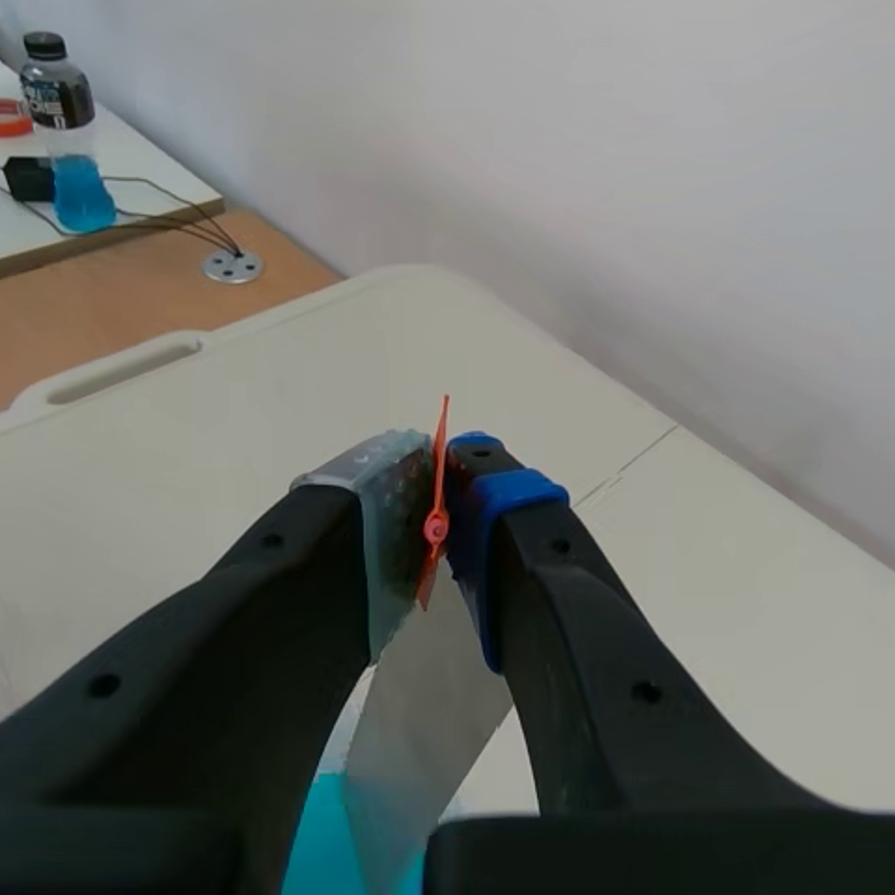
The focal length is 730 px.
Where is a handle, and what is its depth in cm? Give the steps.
Pixel: (77, 383)
Edge pixels: (13, 408), (208, 334)
Apparent span = sqrt((208 - 13)^2 + (408 - 334)^2) = 209 px
True span: about 12.8 cm
Distance = focal length * true span / apparent span = 730 * 12.8 / 209 = 44.7 cm
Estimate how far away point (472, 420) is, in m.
0.502
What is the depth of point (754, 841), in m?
0.042
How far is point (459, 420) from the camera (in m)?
0.499
